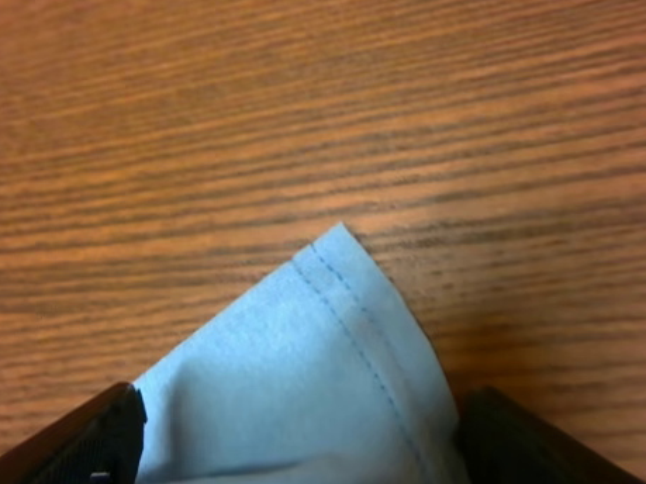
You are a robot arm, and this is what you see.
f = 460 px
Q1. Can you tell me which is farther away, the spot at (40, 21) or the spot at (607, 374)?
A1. The spot at (40, 21).

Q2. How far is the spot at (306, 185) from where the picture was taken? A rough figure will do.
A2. 12 centimeters.

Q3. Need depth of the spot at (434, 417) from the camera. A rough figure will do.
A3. 10 centimeters.

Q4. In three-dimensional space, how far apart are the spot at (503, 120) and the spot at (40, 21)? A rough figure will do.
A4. 15 centimeters.

